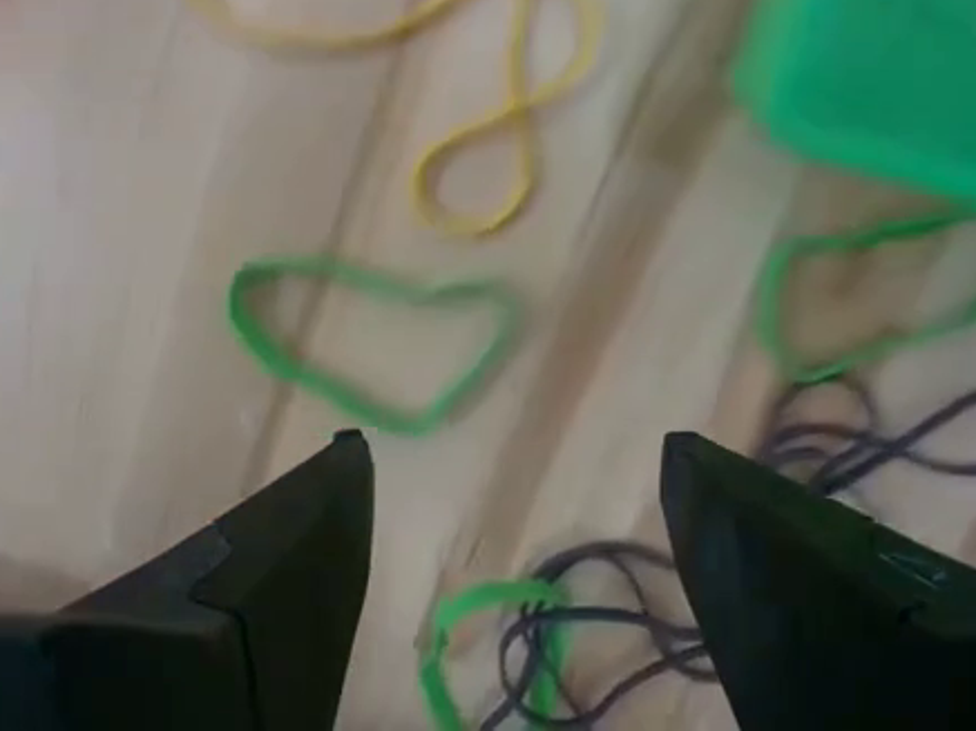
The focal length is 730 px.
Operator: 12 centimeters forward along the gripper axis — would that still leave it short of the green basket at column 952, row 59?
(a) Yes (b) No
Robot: (b)
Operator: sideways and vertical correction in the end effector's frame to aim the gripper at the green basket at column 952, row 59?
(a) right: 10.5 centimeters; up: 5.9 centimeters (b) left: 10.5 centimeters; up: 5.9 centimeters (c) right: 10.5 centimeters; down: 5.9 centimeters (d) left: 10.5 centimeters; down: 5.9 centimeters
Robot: (a)
